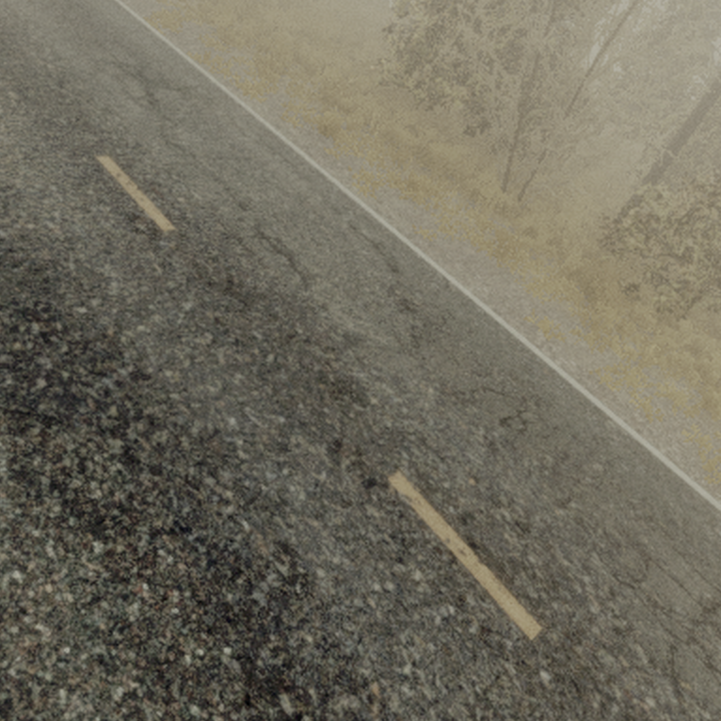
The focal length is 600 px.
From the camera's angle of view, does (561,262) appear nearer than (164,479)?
No

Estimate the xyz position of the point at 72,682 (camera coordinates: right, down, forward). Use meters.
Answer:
(-1.73, 1.93, 3.85)

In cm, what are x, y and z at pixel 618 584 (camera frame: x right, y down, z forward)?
(242, 207, 570)

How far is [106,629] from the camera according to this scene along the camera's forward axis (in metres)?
4.09

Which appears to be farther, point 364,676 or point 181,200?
point 181,200

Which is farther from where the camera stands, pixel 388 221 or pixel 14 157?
pixel 388 221

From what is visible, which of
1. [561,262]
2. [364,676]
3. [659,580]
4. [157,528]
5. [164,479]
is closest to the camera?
[364,676]

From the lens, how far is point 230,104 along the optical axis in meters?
11.0

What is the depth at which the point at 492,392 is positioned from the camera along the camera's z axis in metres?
7.24

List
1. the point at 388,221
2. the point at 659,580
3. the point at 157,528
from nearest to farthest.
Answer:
the point at 157,528 → the point at 659,580 → the point at 388,221

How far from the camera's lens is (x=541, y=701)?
4638 millimetres

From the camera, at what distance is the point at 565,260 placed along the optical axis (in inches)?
423

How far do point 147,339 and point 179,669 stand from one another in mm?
3036

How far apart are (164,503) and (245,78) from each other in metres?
10.6

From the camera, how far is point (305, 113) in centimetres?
1247

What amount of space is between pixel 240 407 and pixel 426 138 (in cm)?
948

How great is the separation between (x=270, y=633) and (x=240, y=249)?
468cm

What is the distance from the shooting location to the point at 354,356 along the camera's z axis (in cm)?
680

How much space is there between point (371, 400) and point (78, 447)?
9.14 feet

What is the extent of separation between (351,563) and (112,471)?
2022 millimetres

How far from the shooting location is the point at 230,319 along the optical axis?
6.55 m

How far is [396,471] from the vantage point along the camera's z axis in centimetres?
577

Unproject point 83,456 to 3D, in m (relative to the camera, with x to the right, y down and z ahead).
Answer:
(-2.17, 0.74, 4.89)
